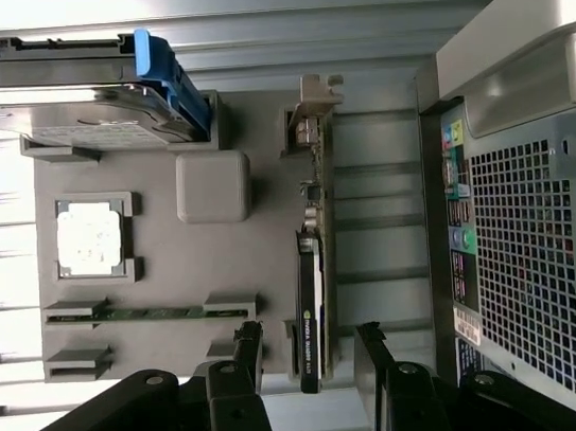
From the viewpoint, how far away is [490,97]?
0.228 m

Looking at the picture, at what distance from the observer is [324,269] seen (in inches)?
9.13

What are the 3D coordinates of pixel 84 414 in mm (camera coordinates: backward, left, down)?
(-84, 41, 40)

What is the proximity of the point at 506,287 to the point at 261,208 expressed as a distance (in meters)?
0.166

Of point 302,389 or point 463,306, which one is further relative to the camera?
point 463,306

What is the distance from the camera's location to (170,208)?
304mm

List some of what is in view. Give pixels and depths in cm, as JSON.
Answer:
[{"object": "holder", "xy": [213, 190], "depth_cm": 16.5}, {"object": "gpu", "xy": [313, 258], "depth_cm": 23.1}]

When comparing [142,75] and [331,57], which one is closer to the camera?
[142,75]

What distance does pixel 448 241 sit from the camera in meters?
0.296

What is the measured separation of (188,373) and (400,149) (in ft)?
0.751

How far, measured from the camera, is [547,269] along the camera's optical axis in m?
0.190

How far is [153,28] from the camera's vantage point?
307mm

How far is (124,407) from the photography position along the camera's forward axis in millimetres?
87

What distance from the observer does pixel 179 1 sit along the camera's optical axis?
307mm

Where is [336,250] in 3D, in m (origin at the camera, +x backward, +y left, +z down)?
(-0.313, -0.036, 0.026)

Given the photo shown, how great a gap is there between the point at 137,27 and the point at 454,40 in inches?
8.79

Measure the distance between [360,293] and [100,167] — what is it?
0.698 ft

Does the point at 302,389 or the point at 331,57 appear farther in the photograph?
the point at 331,57
